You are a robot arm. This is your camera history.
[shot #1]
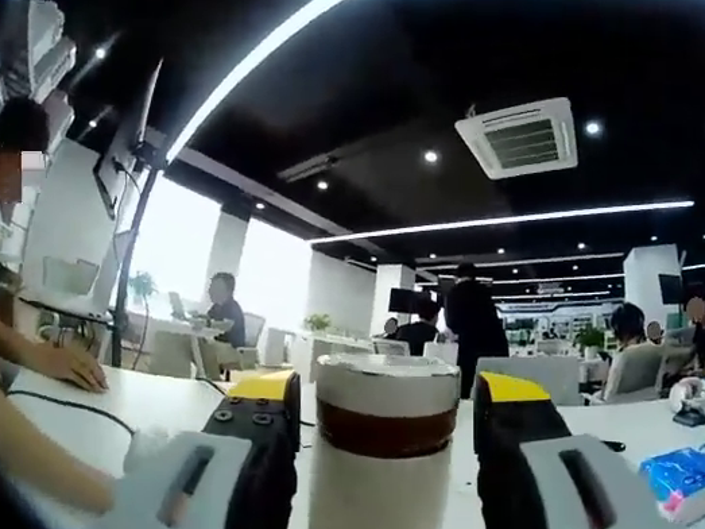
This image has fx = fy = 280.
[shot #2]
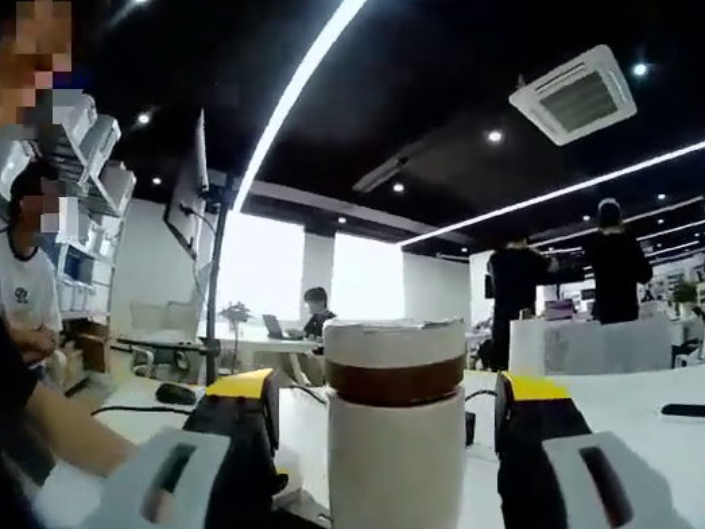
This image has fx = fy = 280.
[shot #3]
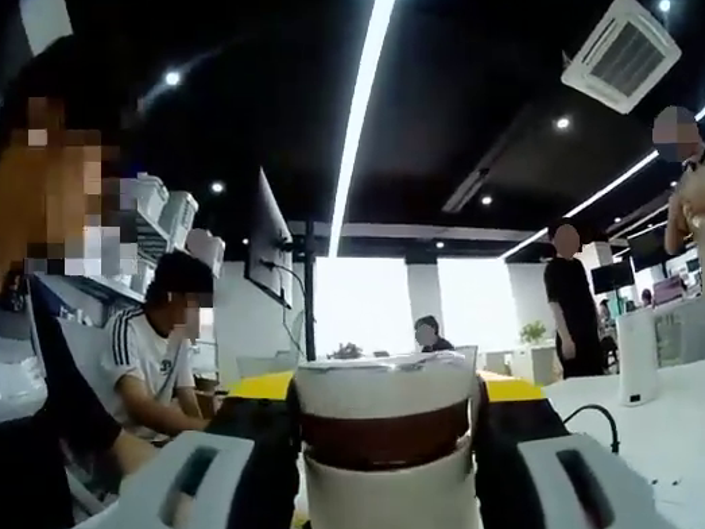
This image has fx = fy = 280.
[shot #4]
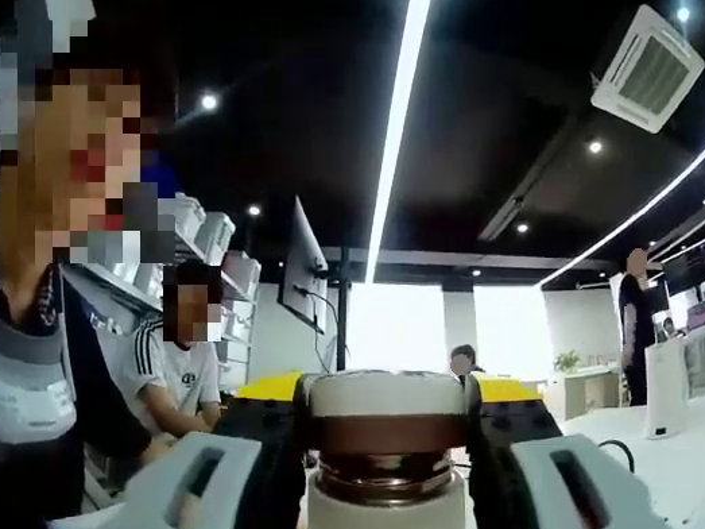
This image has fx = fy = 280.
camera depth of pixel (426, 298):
15.1 ft
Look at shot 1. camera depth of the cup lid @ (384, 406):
0.3 ft
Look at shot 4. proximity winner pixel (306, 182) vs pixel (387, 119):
pixel (387, 119)
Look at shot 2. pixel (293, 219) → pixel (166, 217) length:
14.2 ft
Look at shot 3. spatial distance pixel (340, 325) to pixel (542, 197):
11.8 ft
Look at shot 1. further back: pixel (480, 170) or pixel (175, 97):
pixel (480, 170)
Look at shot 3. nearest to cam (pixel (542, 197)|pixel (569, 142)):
pixel (569, 142)
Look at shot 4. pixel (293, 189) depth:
10.1 ft
